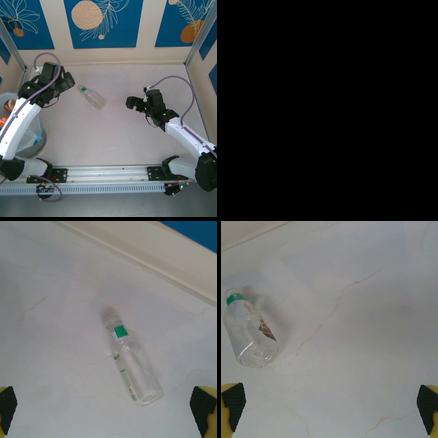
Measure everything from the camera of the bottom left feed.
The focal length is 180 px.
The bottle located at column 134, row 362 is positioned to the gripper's right.
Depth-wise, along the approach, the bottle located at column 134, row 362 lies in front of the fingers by 24 cm.
